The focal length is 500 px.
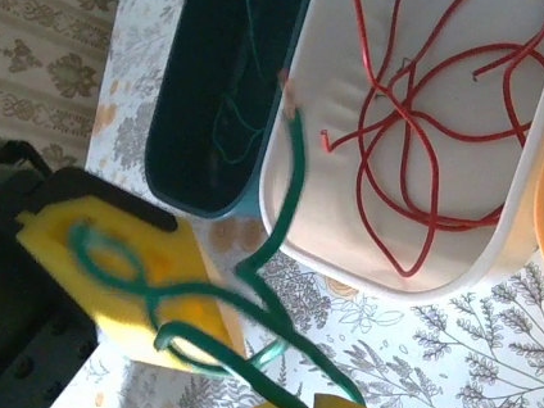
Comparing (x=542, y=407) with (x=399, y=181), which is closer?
(x=542, y=407)

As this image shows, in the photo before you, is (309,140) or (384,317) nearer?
(384,317)

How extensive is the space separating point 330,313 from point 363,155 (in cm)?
10.8

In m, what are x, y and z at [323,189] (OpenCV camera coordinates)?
(0.034, -0.009, 0.328)

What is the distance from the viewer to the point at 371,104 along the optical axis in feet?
1.112

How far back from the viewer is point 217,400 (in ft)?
1.333

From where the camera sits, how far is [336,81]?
0.328m

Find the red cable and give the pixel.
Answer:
(365, 53)

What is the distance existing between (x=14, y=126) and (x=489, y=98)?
26.46 inches

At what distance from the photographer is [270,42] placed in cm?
44.2

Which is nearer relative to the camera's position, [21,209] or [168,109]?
[21,209]

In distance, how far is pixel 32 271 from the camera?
14.8 centimetres

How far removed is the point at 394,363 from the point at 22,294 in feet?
0.709

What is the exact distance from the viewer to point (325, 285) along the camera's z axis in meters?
0.345

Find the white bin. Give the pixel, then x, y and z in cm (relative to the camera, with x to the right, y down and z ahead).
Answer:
(308, 220), at (2.3, 1.0, 31.3)

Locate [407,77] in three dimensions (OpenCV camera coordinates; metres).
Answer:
(0.087, -0.081, 0.323)

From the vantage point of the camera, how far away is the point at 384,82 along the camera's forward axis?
33.6cm

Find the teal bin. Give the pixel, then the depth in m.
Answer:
(200, 66), 0.448 m

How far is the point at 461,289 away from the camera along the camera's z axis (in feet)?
0.663

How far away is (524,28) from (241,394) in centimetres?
31.5
